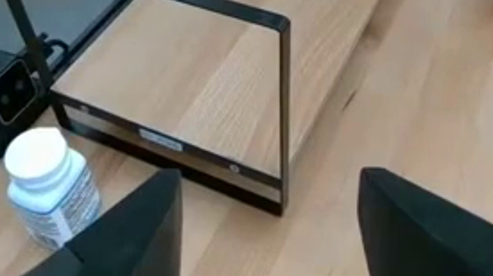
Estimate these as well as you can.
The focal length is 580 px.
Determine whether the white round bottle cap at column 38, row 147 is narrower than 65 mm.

yep

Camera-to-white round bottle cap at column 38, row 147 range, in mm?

about 368 mm

